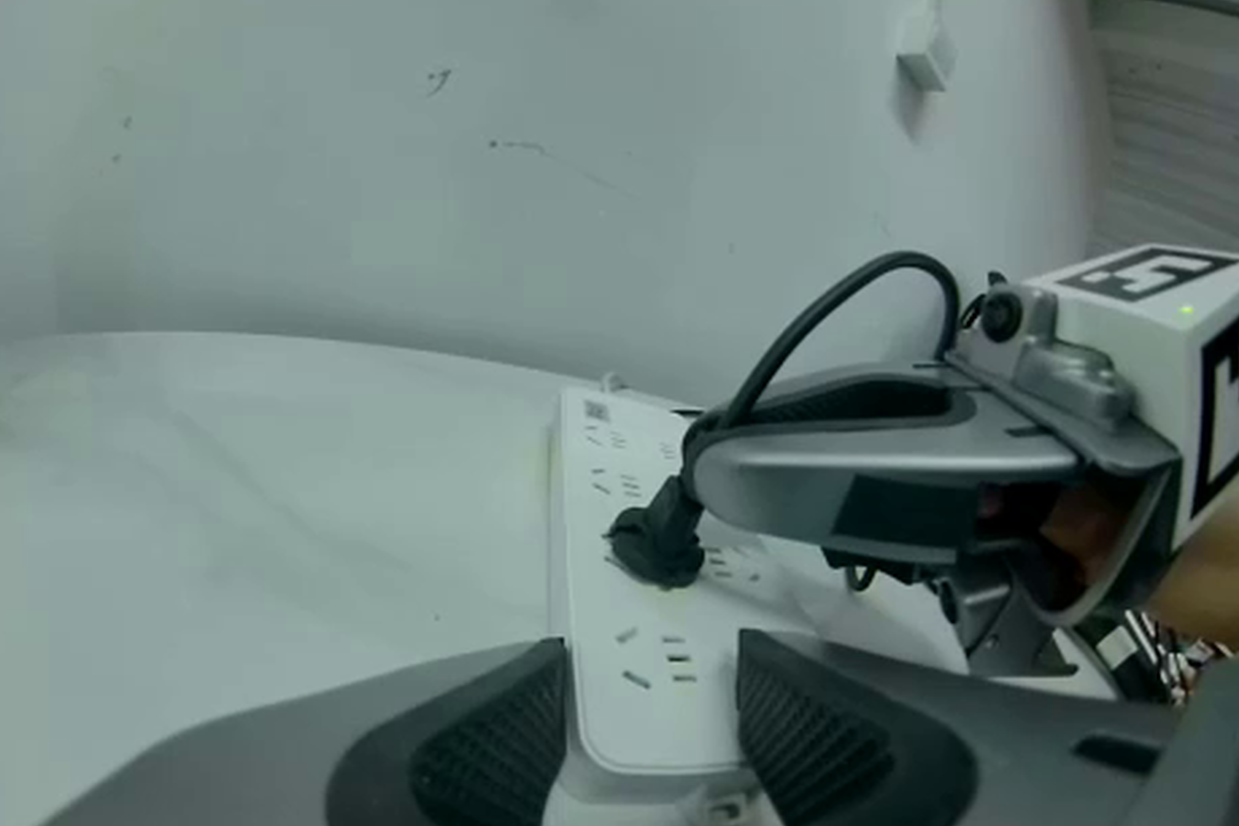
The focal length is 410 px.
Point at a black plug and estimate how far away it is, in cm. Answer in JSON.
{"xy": [657, 546], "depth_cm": 12.0}
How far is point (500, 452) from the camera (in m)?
0.23
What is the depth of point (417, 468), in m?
0.19
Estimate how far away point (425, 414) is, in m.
0.23
